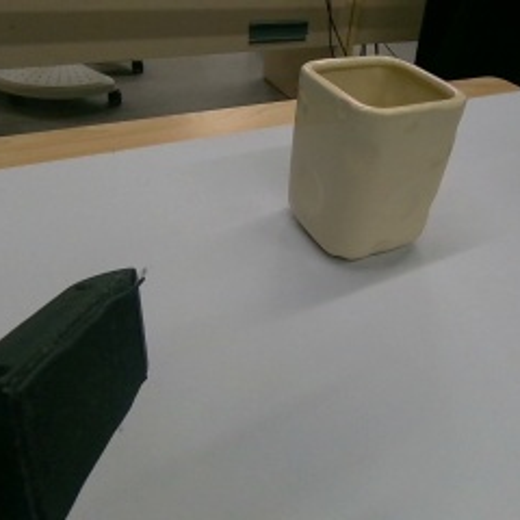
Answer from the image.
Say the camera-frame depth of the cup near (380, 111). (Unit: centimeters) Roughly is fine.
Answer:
24 centimeters
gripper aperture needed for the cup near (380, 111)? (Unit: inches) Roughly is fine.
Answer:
4 inches
